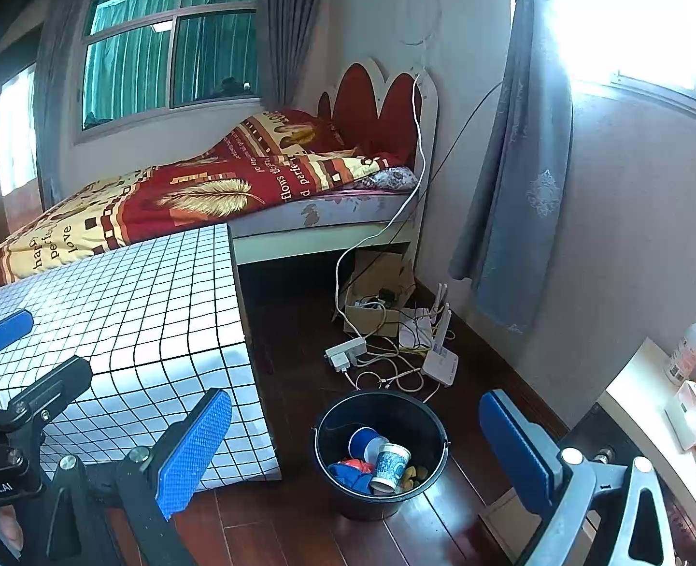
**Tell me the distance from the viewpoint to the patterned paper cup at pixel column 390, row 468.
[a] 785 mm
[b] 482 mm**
b

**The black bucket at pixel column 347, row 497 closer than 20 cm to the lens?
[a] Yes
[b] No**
b

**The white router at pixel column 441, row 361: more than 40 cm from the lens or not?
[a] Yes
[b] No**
a

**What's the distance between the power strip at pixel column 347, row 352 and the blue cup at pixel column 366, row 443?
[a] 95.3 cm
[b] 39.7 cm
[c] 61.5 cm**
b

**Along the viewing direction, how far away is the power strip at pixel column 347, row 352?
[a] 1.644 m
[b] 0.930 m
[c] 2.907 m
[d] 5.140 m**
b

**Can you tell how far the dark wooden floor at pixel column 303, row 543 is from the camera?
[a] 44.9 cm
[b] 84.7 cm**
a

